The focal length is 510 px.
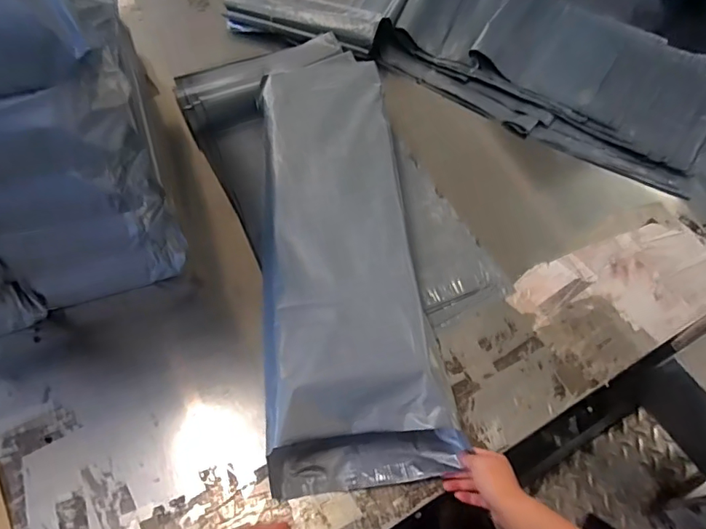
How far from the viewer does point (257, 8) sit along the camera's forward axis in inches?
45.71

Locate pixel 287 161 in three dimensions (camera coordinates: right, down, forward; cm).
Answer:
(-10.7, -16.9, 83.7)

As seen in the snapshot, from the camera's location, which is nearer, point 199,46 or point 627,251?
point 627,251

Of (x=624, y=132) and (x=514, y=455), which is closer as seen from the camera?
(x=624, y=132)

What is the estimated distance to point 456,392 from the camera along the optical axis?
0.780 m

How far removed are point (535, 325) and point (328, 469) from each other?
407 millimetres

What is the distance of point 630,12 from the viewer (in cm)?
131.5

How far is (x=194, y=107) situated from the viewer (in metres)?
1.001

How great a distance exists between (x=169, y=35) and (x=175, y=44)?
3.2cm

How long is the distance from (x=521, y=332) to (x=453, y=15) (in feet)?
2.666

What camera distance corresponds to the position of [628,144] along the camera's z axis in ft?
3.393

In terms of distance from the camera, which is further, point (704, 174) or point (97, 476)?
point (704, 174)

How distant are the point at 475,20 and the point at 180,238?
90.1 cm

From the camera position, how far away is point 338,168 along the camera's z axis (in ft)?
2.676

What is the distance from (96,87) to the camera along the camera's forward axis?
537 mm

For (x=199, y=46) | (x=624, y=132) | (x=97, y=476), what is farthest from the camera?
(x=199, y=46)

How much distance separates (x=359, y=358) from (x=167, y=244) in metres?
0.368

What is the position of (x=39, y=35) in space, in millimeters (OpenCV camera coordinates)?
(-277, -202, 449)

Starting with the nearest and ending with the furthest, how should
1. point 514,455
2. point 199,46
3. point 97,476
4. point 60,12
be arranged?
1. point 60,12
2. point 97,476
3. point 199,46
4. point 514,455

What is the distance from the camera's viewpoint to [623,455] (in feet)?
3.387

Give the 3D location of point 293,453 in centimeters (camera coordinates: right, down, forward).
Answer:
(-8.4, 27.0, 72.4)

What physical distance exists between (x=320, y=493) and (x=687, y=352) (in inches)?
22.48

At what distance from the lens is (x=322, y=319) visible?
71.2cm
